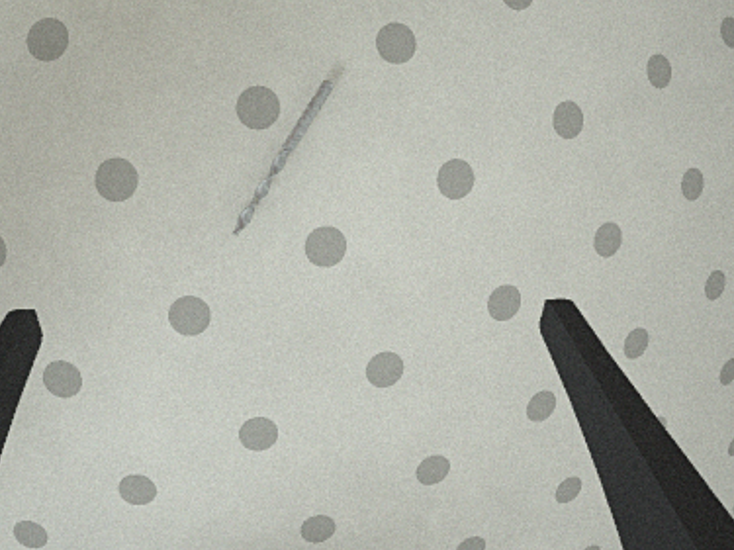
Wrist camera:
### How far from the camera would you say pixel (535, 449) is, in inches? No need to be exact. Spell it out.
Nine inches.

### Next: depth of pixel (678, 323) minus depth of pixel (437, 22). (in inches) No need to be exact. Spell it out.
Two inches.

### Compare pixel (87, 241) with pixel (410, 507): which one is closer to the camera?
Pixel (87, 241).

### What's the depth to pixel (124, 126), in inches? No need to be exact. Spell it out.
Seven inches.

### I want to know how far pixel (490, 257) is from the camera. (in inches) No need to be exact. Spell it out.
Eight inches.

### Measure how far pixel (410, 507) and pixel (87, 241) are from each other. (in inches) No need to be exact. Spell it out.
Six inches.

